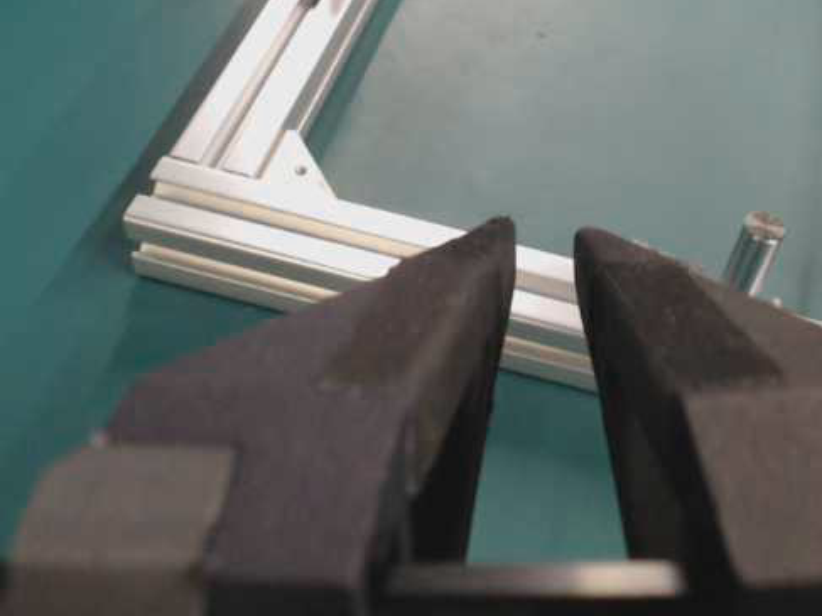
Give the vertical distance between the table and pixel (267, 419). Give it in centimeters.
About 24.6 cm
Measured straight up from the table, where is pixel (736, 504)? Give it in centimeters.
About 25.3 cm
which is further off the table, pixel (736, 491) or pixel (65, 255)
Pixel (736, 491)
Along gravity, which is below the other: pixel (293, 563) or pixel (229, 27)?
Pixel (229, 27)
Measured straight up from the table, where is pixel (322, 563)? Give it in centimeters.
About 25.1 cm
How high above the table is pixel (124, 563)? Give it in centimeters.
About 24.9 cm
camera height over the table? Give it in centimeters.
About 30.5 cm
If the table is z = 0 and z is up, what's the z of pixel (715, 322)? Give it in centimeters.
About 23.9 cm
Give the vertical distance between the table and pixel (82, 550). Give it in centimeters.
About 24.9 cm
